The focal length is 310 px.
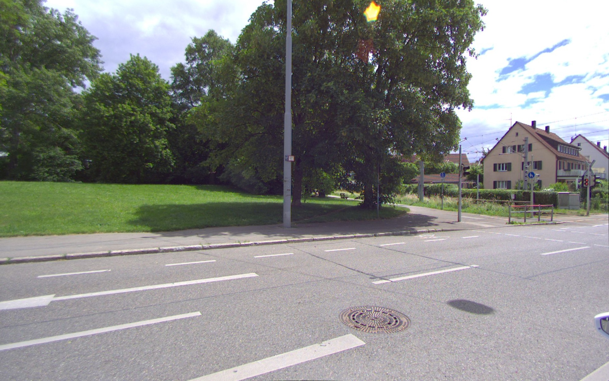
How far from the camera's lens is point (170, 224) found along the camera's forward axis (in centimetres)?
1121

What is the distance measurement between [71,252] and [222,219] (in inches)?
228

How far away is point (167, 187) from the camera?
29902 millimetres

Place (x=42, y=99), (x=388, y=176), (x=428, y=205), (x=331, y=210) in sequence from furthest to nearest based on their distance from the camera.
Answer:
1. (x=42, y=99)
2. (x=428, y=205)
3. (x=388, y=176)
4. (x=331, y=210)

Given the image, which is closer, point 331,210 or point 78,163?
point 331,210

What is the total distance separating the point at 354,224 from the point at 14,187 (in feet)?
76.9

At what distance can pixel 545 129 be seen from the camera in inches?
2255

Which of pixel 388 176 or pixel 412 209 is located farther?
pixel 412 209

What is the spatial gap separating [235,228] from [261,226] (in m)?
1.00

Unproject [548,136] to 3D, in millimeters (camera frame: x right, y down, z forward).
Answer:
(38546, -8615, 49884)

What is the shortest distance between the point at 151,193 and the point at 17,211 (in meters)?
13.1

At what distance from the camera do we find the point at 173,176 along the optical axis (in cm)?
4577

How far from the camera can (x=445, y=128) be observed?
20.6 metres

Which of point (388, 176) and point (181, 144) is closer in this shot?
point (388, 176)

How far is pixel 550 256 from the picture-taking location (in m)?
7.65

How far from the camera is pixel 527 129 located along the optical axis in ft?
164

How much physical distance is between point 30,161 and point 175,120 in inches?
669

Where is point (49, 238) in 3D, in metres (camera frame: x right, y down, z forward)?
(-6.85, 1.16, 8.31)

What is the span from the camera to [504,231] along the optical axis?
12.5 meters

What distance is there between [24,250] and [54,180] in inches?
1097

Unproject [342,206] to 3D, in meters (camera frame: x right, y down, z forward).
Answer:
(2.24, 0.85, 19.50)

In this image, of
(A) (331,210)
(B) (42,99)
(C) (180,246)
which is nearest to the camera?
(C) (180,246)

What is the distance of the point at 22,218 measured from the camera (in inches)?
444
